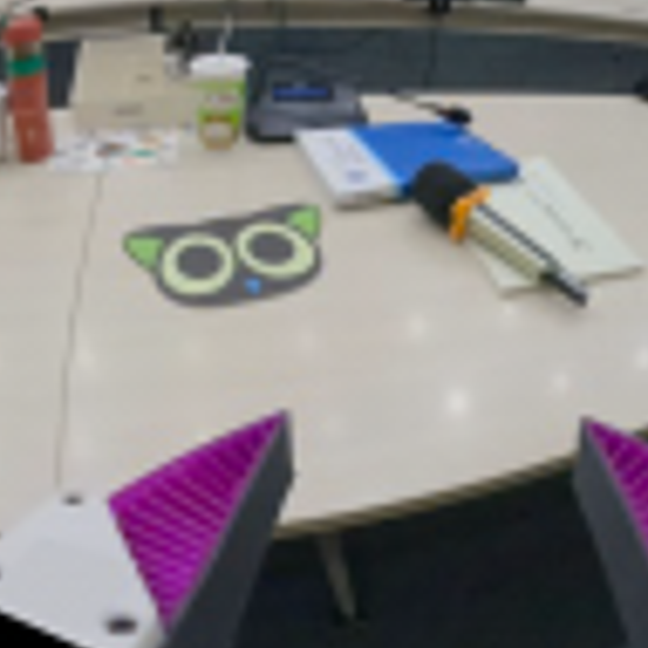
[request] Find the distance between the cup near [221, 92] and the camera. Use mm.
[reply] 815 mm
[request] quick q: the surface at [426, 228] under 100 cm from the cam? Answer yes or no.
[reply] yes
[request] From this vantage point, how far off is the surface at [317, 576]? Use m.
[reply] 1.214 m
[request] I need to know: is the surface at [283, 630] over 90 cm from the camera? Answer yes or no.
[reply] yes
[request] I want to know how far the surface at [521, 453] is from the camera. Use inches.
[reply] 19.3 in
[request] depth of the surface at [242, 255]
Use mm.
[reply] 690 mm
